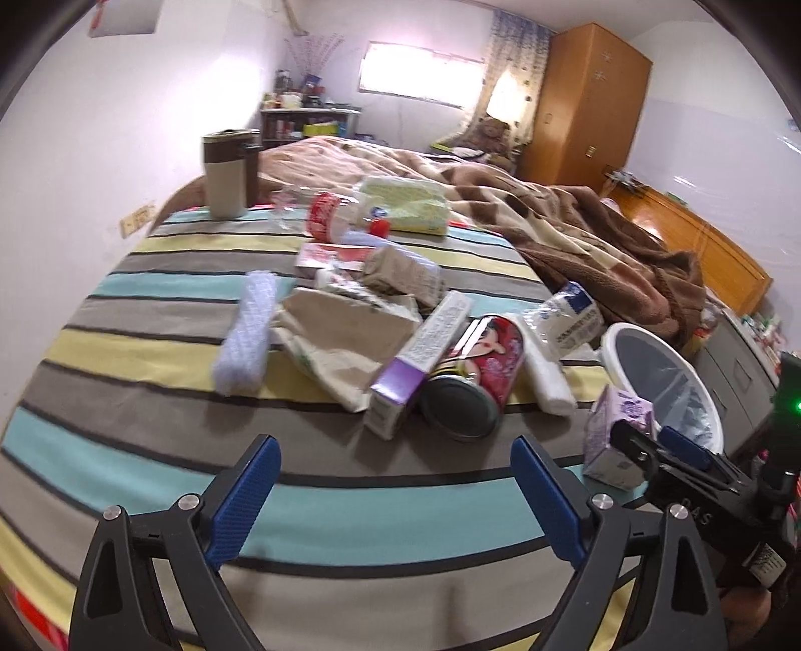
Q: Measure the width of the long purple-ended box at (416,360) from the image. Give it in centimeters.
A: About 2.3 cm.
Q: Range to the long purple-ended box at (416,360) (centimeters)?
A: The camera is 18.3 cm from the long purple-ended box at (416,360).
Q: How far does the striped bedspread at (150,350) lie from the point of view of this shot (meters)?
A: 0.187 m, roughly.
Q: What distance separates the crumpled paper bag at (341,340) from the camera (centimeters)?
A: Depth: 21.2 cm.
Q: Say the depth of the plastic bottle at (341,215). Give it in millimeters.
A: Estimated at 322 mm.
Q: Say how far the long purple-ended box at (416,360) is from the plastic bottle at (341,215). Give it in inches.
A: Roughly 8.9 in.
